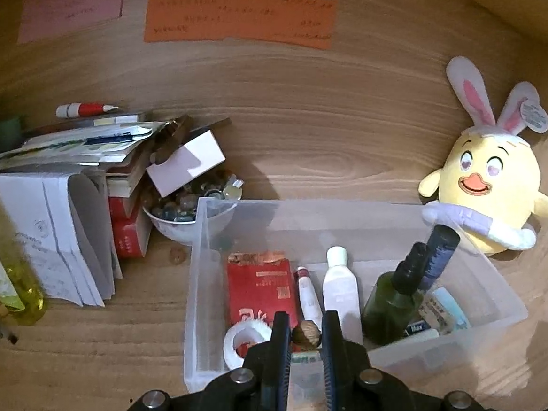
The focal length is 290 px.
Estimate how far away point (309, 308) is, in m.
0.238
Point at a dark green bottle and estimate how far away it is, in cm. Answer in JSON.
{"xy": [390, 307], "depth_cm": 21.2}
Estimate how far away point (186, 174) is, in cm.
24.9
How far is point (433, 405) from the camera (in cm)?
6.9
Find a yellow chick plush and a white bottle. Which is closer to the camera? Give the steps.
Yellow chick plush: at (486, 184), depth: about 30.7 cm
White bottle: at (340, 284), depth: about 26.8 cm
Comparison: 26.8 < 30.7
Answer: white bottle
